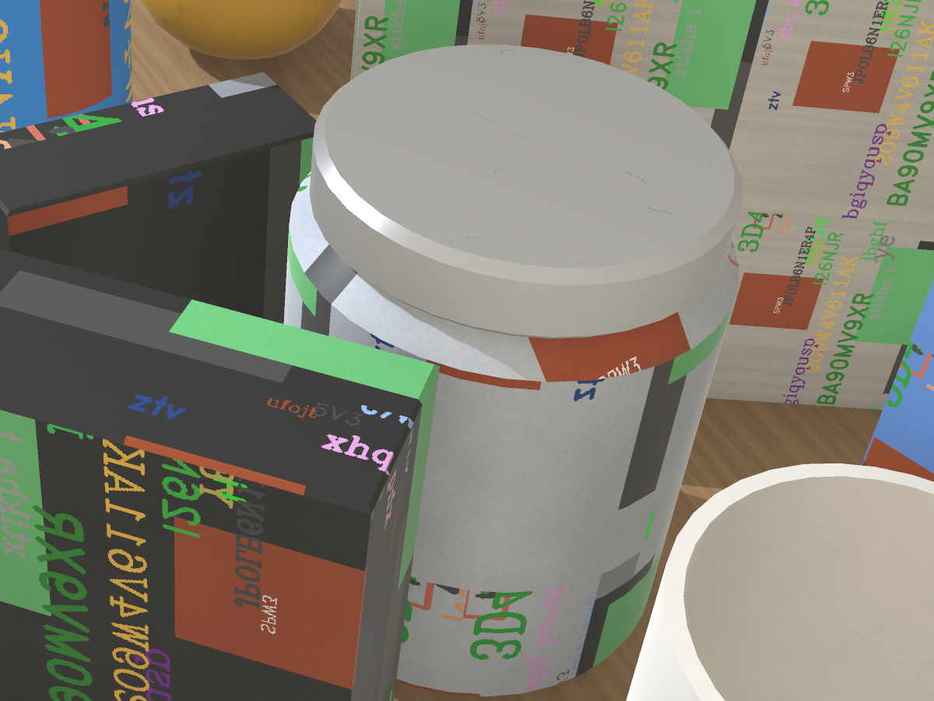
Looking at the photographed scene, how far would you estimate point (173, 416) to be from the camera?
0.775ft

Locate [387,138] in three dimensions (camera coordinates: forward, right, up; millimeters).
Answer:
(273, -14, 38)

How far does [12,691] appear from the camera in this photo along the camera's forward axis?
27.9 centimetres

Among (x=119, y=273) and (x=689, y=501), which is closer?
(x=119, y=273)

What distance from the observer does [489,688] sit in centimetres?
30.9

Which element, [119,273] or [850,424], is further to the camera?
[850,424]

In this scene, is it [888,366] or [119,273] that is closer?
[119,273]

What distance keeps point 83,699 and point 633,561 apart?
10.9 cm

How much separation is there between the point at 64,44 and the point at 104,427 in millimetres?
163

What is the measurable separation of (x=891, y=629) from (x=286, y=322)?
125mm

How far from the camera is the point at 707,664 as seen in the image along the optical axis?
0.873ft

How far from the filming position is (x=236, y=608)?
0.25 m

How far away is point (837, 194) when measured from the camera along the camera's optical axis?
1.186ft

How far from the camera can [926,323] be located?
0.24m

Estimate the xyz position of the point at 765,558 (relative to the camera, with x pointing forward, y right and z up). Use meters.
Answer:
(0.252, 0.050, -0.034)

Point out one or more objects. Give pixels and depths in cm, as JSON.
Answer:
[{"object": "jar", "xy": [533, 332], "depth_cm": 25.4}]

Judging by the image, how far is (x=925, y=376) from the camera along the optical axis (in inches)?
9.75

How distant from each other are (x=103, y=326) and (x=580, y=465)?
0.09m
